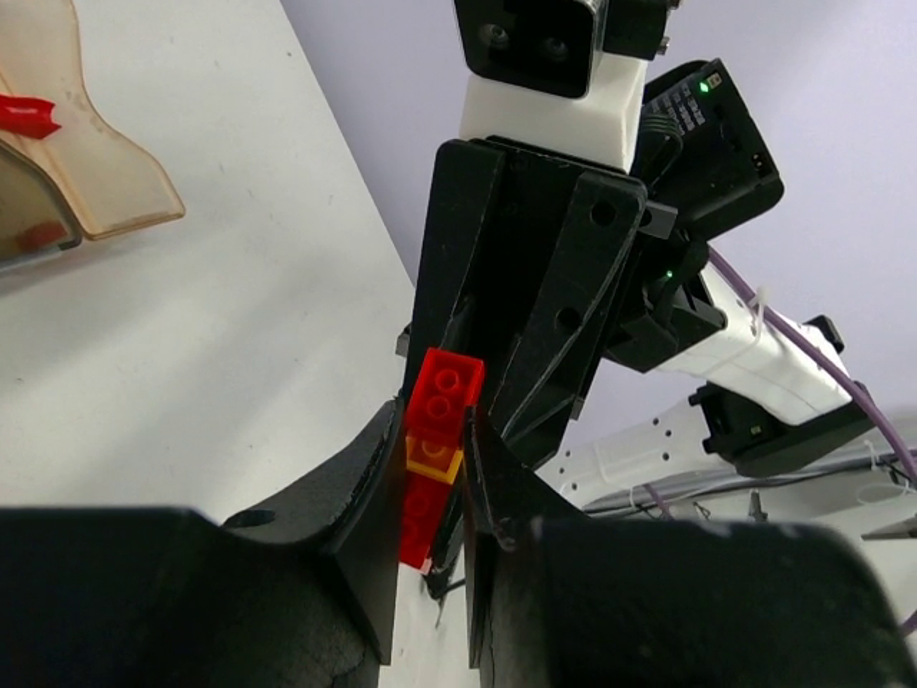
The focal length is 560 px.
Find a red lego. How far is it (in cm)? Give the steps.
Pixel: (443, 397)
Edges: (428, 441), (459, 354)
Size in pixels = √((459 − 428)² + (441 − 354)²) = 92 px
Actual size ≈ 2.5 cm
Depth = focal length × actual size / size in pixels = 560 × 2.5 / 92 = 15.2 cm
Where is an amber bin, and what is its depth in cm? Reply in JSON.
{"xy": [101, 172], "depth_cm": 34.9}
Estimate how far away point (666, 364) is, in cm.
34.5
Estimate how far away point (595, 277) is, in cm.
16.6
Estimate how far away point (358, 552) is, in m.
0.071
